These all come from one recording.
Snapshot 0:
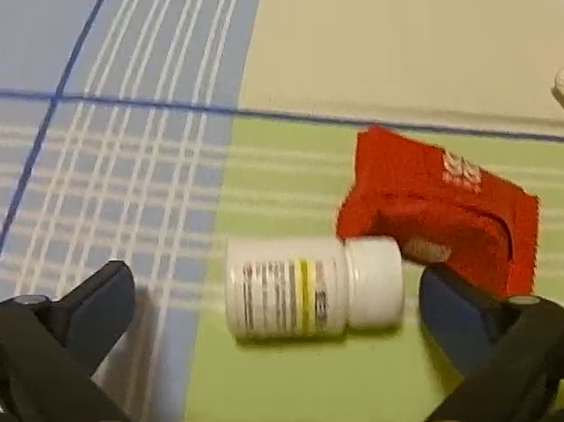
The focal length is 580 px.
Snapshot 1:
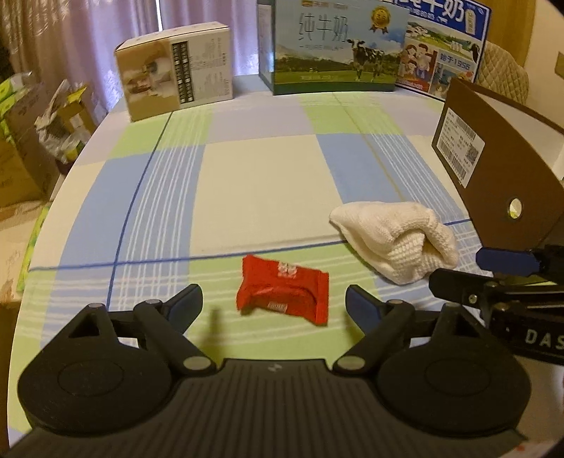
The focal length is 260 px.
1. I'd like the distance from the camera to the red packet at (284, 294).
~17 centimeters
